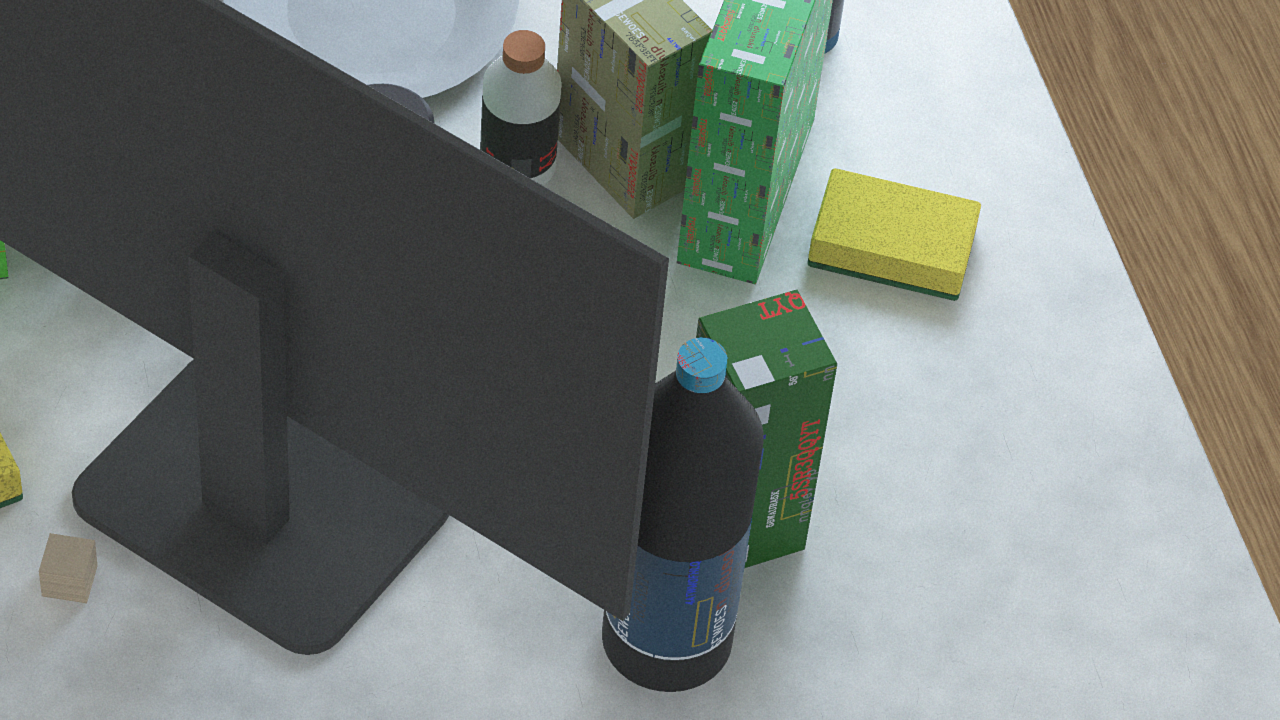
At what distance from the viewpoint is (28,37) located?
7.434ft

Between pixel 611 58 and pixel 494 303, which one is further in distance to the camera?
pixel 611 58

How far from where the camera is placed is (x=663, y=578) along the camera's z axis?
232.9 centimetres

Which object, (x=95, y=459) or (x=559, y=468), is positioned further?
(x=95, y=459)

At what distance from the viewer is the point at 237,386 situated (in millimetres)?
2350

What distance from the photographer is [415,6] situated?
278.2 centimetres

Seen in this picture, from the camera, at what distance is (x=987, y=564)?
251.3cm

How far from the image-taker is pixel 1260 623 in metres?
2.50

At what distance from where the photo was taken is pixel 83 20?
2.21m

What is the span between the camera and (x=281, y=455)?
241.7 cm

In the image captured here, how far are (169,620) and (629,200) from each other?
1.557 ft

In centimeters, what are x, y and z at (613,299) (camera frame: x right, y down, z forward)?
(-1.5, -3.4, 207.8)

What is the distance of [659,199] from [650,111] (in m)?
0.11

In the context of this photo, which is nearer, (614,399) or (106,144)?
(614,399)

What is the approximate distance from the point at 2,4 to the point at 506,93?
1.512 ft

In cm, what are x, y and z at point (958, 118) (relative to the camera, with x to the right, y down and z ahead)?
(23.9, -18.1, 275.4)

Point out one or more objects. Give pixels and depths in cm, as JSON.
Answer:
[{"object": "bottle", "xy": [522, 107], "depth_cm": 261.1}, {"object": "sponge", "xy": [894, 234], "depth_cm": 264.2}]

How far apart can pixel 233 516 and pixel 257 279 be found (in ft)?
0.86
